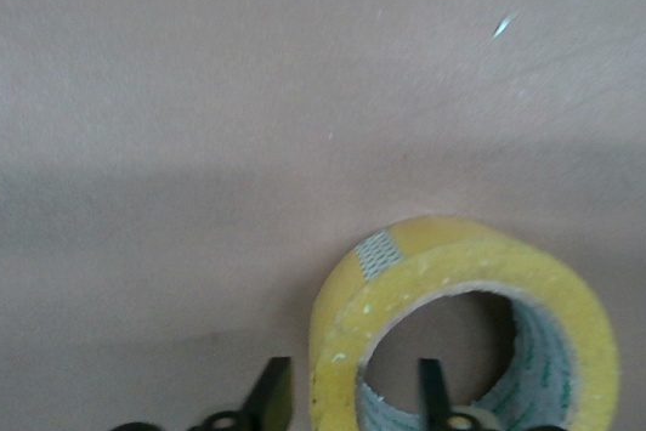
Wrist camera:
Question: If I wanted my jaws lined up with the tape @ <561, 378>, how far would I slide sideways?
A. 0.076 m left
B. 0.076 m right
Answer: B

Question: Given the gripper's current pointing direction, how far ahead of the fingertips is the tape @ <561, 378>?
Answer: 0.008 m

